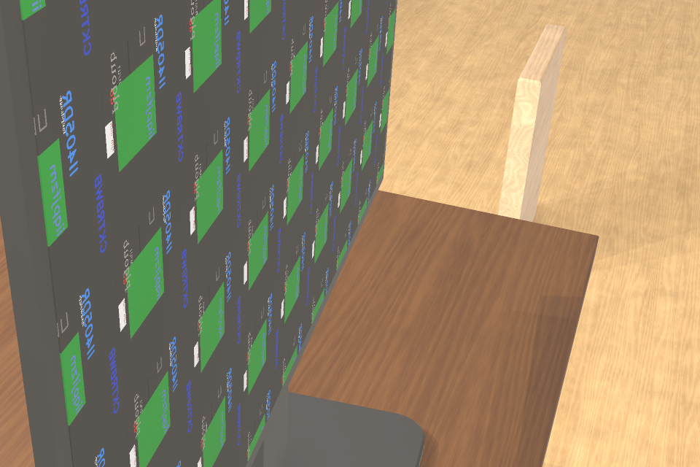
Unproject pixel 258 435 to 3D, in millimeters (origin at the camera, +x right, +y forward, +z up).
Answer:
(-52, 597, -116)

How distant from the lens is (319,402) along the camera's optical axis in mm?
804

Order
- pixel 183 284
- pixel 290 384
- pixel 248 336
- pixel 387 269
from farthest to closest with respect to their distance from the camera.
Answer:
pixel 387 269 > pixel 290 384 > pixel 248 336 > pixel 183 284

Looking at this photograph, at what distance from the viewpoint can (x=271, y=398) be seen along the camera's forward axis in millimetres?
614

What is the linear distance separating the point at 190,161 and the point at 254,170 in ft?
0.300

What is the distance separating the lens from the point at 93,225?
0.327m

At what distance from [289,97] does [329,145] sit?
0.122 meters

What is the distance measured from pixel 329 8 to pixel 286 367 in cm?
21.7

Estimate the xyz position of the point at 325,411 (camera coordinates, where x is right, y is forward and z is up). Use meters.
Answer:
(-0.019, 0.795, -0.136)

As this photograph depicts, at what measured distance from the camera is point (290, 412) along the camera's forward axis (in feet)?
2.600

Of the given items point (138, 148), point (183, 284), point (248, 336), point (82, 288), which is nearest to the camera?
point (82, 288)

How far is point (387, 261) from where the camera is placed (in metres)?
1.000

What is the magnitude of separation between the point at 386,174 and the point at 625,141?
2.280 ft

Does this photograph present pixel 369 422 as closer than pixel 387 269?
Yes

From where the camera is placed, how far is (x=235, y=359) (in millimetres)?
520

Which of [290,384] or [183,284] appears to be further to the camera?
[290,384]

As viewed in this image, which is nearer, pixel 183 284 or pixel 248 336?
pixel 183 284

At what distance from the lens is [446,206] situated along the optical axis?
1097 millimetres

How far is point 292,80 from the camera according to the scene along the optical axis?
0.538 metres

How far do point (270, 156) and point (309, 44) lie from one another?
76mm

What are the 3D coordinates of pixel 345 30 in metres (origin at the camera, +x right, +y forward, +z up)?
(-0.003, 0.643, 0.125)

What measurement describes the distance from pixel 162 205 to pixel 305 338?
311 millimetres

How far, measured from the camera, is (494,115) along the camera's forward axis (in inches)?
113.18
